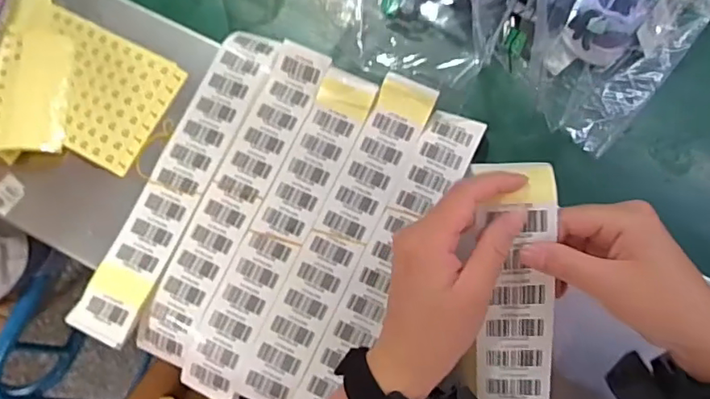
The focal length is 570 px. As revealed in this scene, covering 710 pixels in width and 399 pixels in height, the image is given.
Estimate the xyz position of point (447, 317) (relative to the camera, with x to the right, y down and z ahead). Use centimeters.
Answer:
(5.6, 7.0, 33.2)

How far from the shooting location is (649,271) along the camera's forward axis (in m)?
0.322

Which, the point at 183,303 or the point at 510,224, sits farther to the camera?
the point at 183,303

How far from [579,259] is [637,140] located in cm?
24.5

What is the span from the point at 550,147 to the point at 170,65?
0.368 meters

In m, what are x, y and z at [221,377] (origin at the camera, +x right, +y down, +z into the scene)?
(-0.114, 0.155, 0.500)

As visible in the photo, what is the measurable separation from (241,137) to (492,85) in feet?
0.806

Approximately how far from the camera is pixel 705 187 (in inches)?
19.86

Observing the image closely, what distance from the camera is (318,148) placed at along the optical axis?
52.9 centimetres

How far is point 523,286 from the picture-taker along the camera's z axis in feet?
1.186

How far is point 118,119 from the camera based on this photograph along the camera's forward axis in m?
0.558

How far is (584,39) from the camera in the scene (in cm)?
50.3

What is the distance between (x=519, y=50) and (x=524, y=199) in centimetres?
24.9

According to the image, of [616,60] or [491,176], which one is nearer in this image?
[491,176]

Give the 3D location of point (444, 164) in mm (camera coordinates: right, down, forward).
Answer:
(82, -32, 511)

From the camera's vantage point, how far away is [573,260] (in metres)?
0.335

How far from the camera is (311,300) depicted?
19.51 inches

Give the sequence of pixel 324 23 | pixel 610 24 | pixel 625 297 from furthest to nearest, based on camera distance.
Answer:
1. pixel 324 23
2. pixel 610 24
3. pixel 625 297

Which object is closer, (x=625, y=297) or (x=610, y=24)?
(x=625, y=297)

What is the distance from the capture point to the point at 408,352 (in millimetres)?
338

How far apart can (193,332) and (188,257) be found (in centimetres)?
6.6

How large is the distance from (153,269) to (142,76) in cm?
18.6

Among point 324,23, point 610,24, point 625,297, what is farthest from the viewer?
point 324,23
